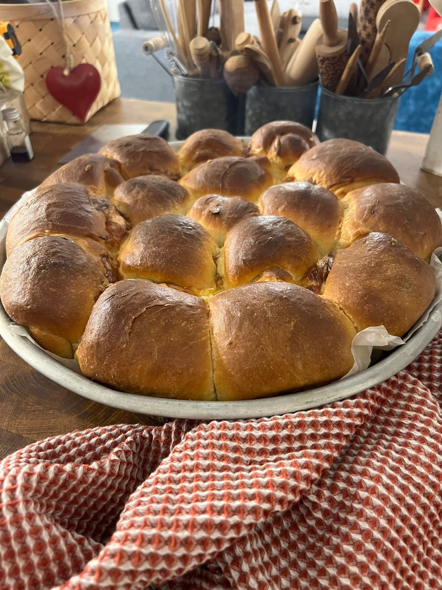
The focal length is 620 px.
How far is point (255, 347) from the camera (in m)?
0.481
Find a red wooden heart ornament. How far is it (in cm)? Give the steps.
Pixel: (75, 88)
Endpoints: (46, 75), (96, 97)
Apparent size = √((96 - 46)² + (97 - 75)²) = 55 px
Real size ≈ 7.8 cm
Depth = focal length · real size / apparent size = 620 · 7.8 / 55 = 87.9 cm
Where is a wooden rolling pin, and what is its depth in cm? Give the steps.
Pixel: (304, 58)
Endpoints: (295, 85), (318, 18)
Apparent size = √((318 - 295)² + (85 - 18)²) = 71 px
Real size ≈ 8.8 cm
Depth = focal length · real size / apparent size = 620 · 8.8 / 71 = 76.8 cm
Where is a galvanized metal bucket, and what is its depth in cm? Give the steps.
Pixel: (357, 119)
Endpoints: (317, 114), (394, 123)
Apparent size = √((394 - 317)² + (123 - 114)²) = 78 px
Real size ≈ 9.4 cm
Depth = focal length · real size / apparent size = 620 · 9.4 / 78 = 74.7 cm
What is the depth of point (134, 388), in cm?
48.4
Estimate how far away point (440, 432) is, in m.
0.470
